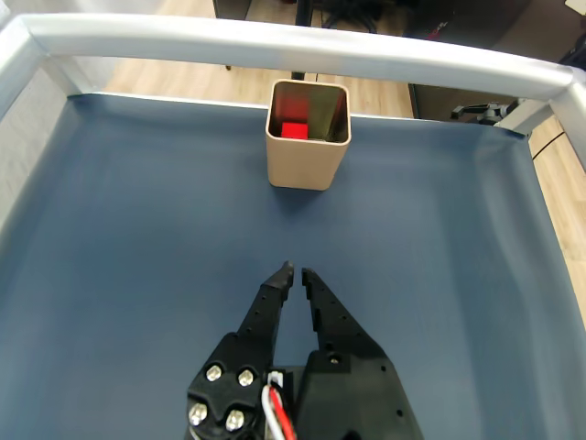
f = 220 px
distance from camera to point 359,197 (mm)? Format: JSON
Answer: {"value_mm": 297}
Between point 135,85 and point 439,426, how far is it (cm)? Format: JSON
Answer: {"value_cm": 175.1}
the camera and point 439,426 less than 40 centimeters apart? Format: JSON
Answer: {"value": true}
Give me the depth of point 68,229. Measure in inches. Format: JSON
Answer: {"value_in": 10.0}
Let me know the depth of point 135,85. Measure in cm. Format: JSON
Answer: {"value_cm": 128.1}
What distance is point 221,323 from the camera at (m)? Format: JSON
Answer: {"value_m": 0.217}
